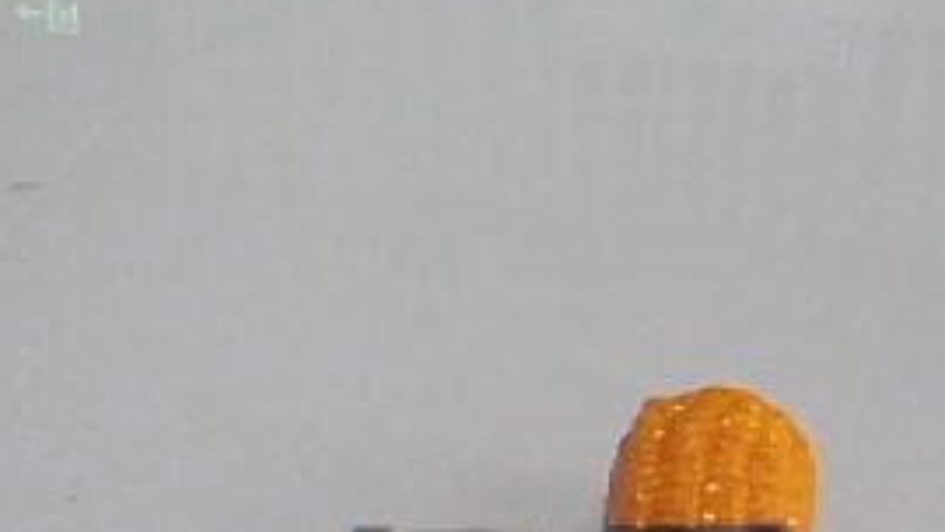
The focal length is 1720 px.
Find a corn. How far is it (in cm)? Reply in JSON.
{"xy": [715, 463], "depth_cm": 37.3}
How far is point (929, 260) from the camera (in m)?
0.547
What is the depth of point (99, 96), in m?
0.637
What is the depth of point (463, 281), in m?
0.525
